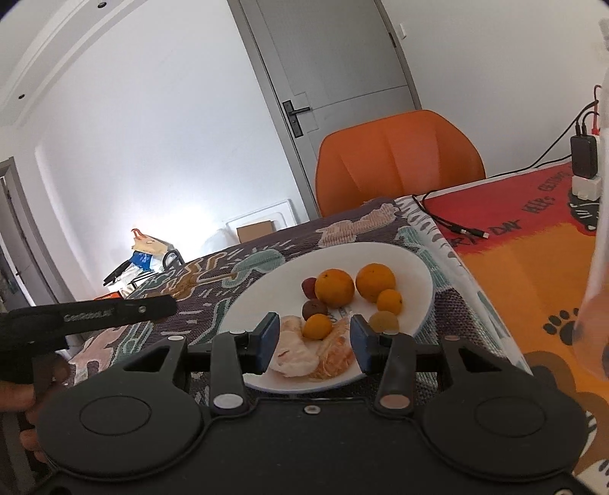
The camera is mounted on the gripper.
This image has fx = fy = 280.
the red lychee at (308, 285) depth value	0.31 m
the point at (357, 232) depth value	0.44 m
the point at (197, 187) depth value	1.77 m
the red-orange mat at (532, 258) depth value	0.25 m
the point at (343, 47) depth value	1.37 m
